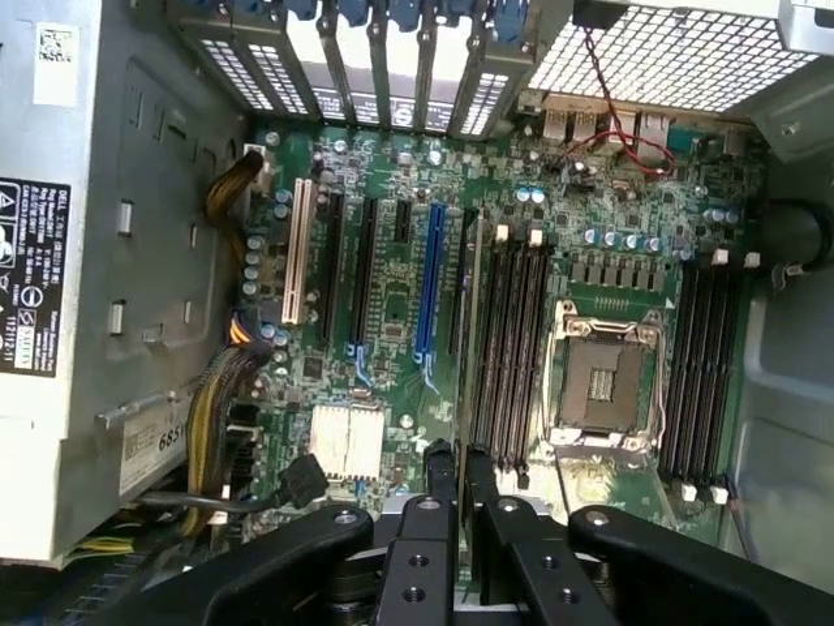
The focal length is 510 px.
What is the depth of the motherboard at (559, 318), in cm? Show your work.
True span ≈ 31.8 cm
Endpoints: (241, 292), (742, 334)
Span in the image = √((742 − 241)² + (334 − 292)²) = 503 px
Distance = focal length × true span ÷ span in the image = 510 × 31.8 ÷ 503 = 32.2 cm
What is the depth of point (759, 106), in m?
0.265
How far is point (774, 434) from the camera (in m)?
0.297
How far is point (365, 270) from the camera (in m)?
0.309
